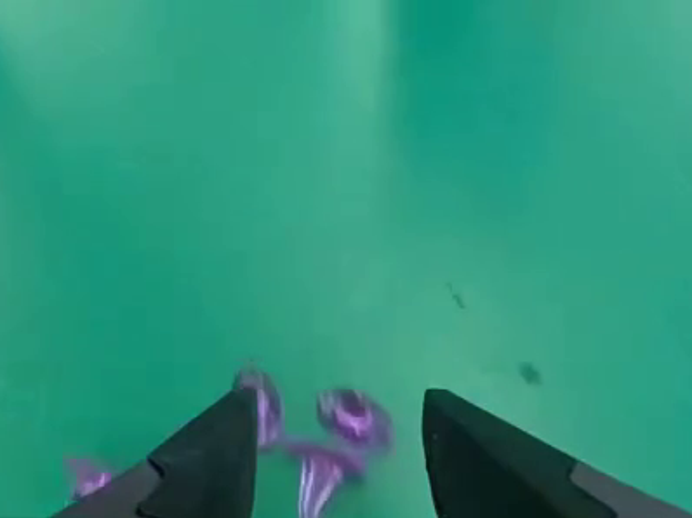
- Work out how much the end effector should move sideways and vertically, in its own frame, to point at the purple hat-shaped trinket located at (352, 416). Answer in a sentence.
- The alignment correction needed for the purple hat-shaped trinket located at (352, 416) in gripper coordinates is 0.8 cm to the right and 3.0 cm down.
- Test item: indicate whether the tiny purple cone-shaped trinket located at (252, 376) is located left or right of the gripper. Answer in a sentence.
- Horizontally, the tiny purple cone-shaped trinket located at (252, 376) is offset from the gripper to the left.
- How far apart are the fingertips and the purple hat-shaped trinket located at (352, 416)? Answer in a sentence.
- Measured at the fingertips, my distance to the purple hat-shaped trinket located at (352, 416) is 5.9 cm.
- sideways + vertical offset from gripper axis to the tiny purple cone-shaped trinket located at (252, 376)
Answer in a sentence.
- The in-plane displacement from the gripper axis to the tiny purple cone-shaped trinket located at (252, 376) amounts to 2.1 cm to the left and 2.3 cm down.
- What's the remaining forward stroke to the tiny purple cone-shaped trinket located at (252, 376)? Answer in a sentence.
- The remaining forward travel before the fingers are even with the tiny purple cone-shaped trinket located at (252, 376) is 6.0 cm.
